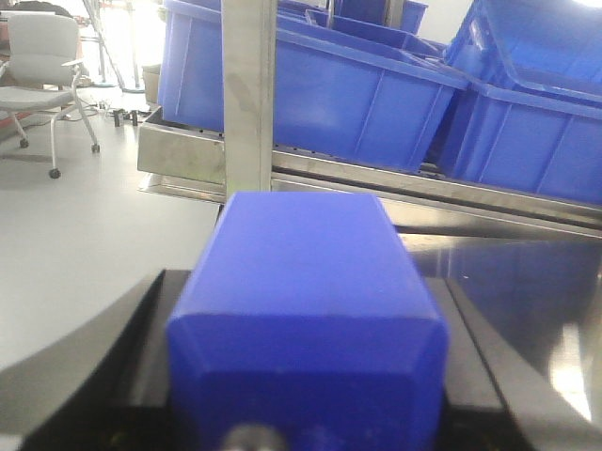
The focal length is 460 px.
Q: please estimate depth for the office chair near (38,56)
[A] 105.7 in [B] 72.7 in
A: A
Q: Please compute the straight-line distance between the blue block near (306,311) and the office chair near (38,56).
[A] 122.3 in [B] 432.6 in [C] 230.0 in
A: A
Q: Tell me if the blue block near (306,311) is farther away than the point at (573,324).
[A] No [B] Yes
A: A
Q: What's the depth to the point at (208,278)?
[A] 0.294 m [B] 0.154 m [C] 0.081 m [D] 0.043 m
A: C
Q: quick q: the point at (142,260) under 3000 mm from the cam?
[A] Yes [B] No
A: A
